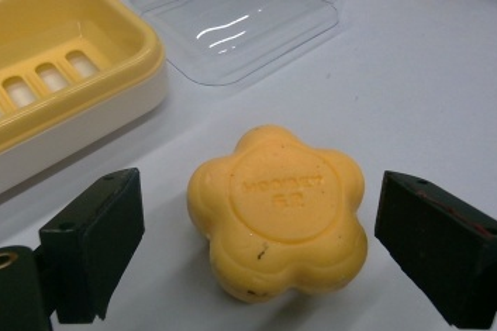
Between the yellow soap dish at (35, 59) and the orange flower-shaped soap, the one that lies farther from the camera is the yellow soap dish.
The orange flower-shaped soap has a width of 5.7 centimetres.
